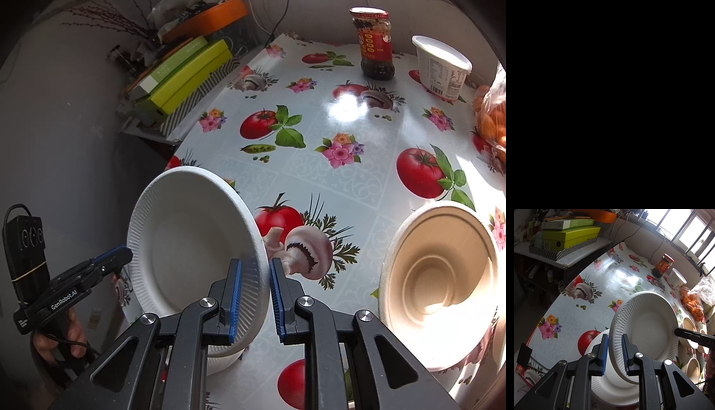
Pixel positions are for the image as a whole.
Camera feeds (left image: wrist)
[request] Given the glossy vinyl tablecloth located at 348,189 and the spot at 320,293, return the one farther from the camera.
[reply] The glossy vinyl tablecloth located at 348,189.
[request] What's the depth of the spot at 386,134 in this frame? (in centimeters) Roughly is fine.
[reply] 19cm.
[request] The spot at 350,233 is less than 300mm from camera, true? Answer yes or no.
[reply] Yes.
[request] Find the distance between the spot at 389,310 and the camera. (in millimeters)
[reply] 95mm.
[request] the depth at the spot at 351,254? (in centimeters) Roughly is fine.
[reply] 16cm.
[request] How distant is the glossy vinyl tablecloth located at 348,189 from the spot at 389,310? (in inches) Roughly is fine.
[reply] 5in.
